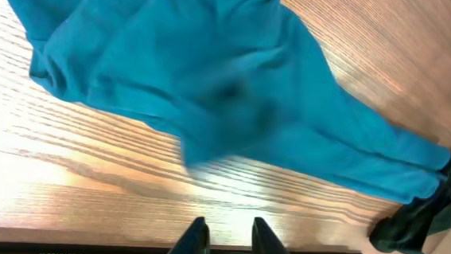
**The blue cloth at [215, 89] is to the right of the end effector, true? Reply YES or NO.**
NO

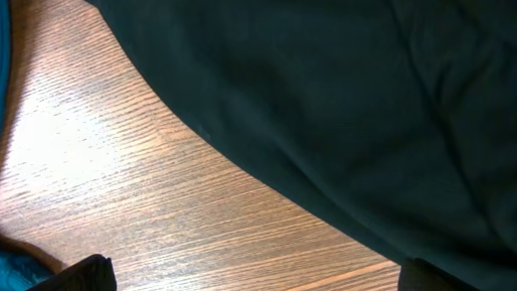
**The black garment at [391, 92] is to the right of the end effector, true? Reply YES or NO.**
YES

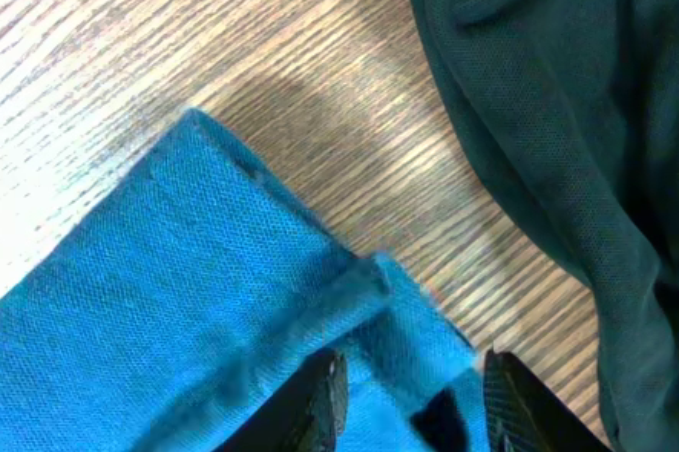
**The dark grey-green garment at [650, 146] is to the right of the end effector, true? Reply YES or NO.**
YES

